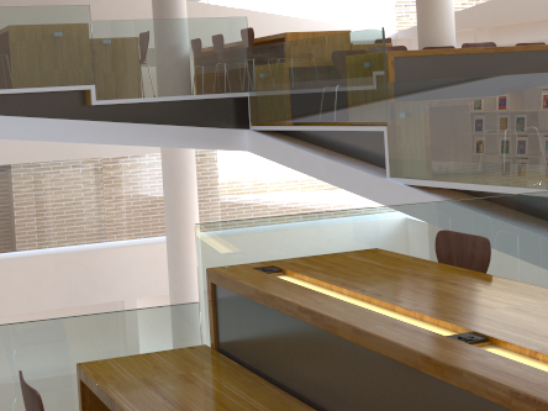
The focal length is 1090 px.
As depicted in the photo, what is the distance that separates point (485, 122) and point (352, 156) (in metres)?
2.28

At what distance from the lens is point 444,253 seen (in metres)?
4.37

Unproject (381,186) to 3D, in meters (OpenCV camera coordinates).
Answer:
(0.88, -0.15, 8.92)

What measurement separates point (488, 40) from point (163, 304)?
596 centimetres

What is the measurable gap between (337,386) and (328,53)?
6536mm

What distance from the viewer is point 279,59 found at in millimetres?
10407

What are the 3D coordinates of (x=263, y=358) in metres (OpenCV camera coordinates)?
(-0.04, 0.53, 3.87)

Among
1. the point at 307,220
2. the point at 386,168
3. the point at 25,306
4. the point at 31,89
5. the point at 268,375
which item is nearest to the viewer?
the point at 268,375

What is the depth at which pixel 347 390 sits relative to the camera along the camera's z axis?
128 inches

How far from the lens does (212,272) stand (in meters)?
4.27

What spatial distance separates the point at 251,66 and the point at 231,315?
23.2 ft

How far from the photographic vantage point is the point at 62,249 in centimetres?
1523

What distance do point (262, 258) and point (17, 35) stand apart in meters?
6.39

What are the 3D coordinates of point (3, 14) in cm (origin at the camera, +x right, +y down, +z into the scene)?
(-252, -178, 1011)

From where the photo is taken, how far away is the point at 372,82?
897 cm

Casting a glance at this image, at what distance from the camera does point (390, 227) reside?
468cm

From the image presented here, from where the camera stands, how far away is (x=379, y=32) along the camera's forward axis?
28.8ft

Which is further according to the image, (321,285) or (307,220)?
(307,220)

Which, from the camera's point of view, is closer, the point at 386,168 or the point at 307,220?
the point at 307,220

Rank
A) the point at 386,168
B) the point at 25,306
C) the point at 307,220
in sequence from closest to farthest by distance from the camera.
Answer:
the point at 307,220 → the point at 386,168 → the point at 25,306

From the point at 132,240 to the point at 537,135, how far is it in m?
9.23

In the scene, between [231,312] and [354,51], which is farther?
[354,51]

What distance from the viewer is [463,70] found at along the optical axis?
358 inches
